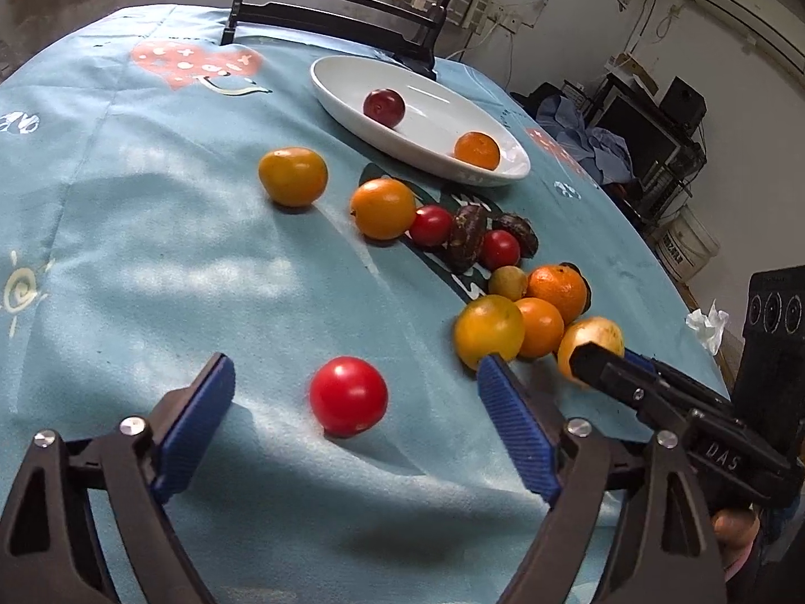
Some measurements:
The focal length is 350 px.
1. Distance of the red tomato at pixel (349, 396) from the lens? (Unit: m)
0.115 m
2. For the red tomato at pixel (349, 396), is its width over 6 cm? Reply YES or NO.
NO
